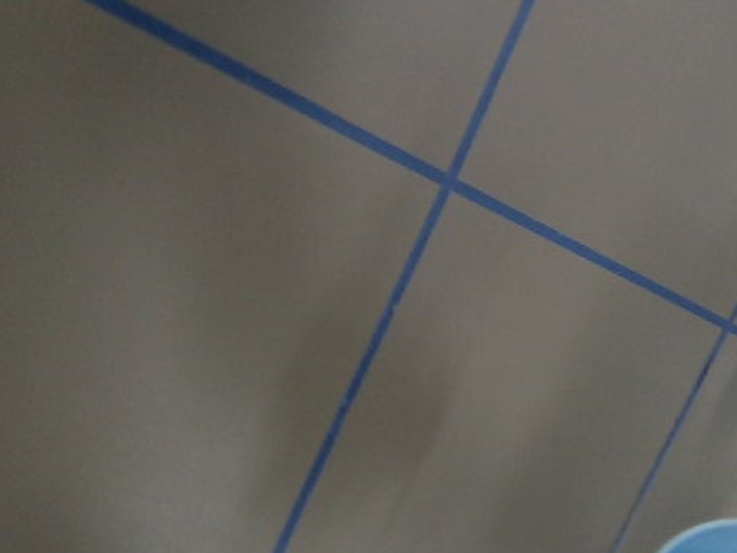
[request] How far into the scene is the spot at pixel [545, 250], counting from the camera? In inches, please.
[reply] 24.7 inches
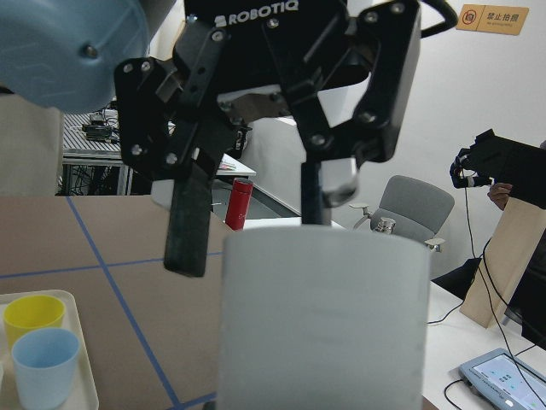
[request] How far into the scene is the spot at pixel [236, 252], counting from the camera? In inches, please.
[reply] 4.6 inches
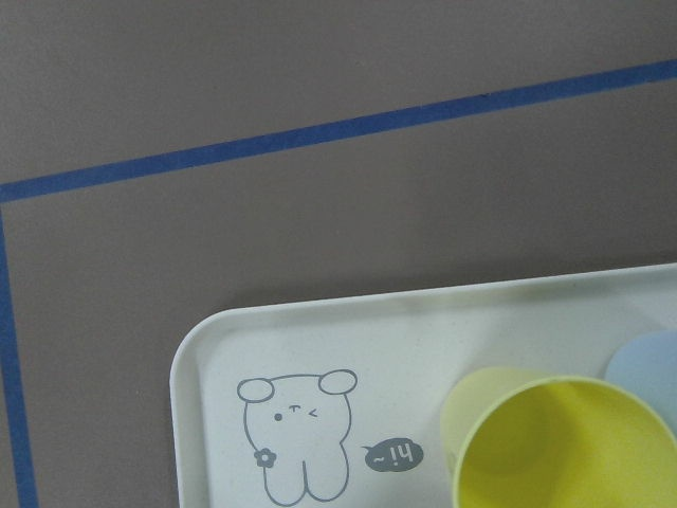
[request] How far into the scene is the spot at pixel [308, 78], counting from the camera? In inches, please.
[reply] 10.2 inches
